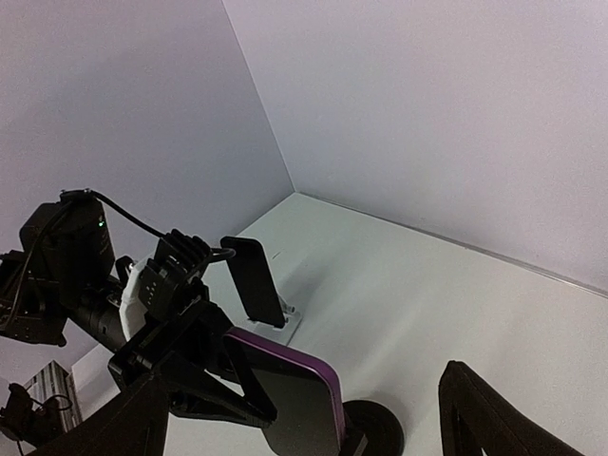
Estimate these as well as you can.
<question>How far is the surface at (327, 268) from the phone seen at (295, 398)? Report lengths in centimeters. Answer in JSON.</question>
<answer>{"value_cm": 43.9}</answer>
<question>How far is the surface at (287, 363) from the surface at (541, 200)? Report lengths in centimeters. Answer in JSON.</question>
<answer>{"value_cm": 44.2}</answer>
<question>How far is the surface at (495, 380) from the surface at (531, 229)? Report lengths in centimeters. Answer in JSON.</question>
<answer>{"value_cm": 24.1}</answer>
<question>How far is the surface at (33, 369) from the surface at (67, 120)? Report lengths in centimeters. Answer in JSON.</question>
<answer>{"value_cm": 55.0}</answer>
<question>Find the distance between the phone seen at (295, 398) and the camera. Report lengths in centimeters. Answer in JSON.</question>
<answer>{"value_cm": 16.0}</answer>
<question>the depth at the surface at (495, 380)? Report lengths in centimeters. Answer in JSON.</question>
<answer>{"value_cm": 32.6}</answer>
